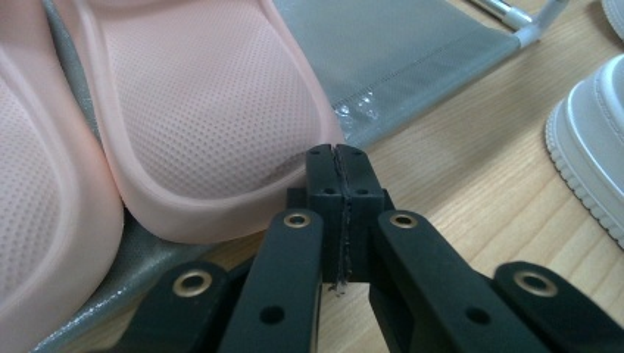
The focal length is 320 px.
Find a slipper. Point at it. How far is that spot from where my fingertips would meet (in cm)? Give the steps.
Where the fingertips would meet: at (326, 162), depth: about 10.8 cm
Slipper: at (214, 109), depth: about 11.9 cm
Ahead = object depth - fingertip depth = 11.9 - 10.8 = 1.1 cm
Right of the fingertips: about -4.1 cm
Down from the fingertips: about -2.0 cm
Total distance = sqrt(ahead^2 + right^2 + down^2) = sqrt(1.1^2 + (-4.1)^2 + (-2.0)^2) = 4.7 cm
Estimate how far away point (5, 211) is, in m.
0.09
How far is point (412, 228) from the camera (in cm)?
7.2
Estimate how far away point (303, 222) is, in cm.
7.5
